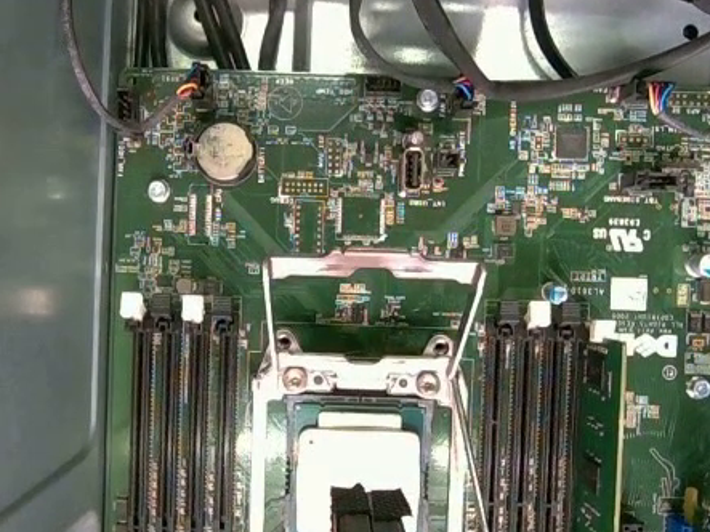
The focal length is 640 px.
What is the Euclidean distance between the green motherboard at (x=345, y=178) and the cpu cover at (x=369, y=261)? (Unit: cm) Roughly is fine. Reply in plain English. Straight-line distance, the green motherboard at (x=345, y=178) to the cpu cover at (x=369, y=261): 3 centimetres.
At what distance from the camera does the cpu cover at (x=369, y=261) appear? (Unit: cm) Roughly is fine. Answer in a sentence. The distance between the lens and the cpu cover at (x=369, y=261) is 22 centimetres.
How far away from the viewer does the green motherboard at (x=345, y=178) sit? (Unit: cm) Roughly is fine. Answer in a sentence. The green motherboard at (x=345, y=178) is at a depth of 23 centimetres.
